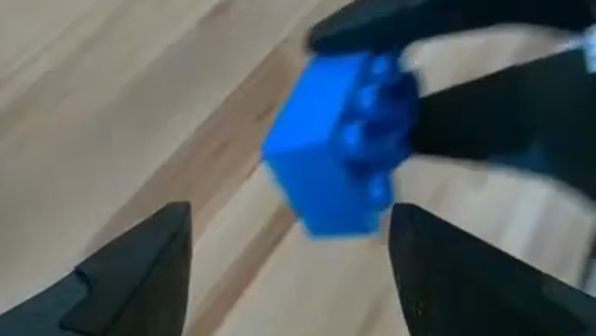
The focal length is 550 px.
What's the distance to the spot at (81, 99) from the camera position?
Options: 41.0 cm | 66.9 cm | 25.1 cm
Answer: 25.1 cm
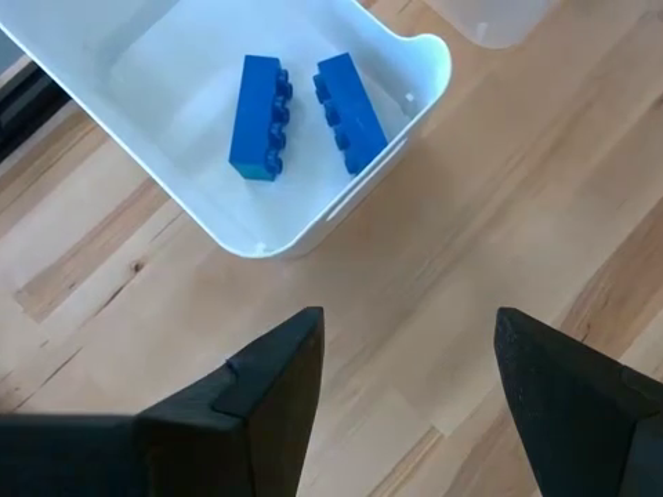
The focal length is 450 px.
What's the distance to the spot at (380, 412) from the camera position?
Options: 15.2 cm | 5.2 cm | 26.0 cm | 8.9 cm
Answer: 26.0 cm
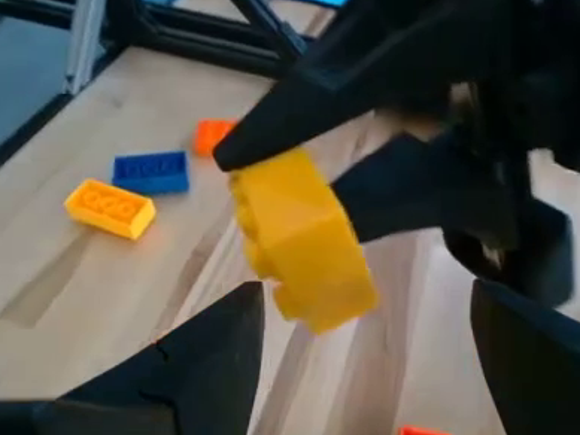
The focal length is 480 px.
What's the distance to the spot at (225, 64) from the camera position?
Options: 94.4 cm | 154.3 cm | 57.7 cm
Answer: 57.7 cm
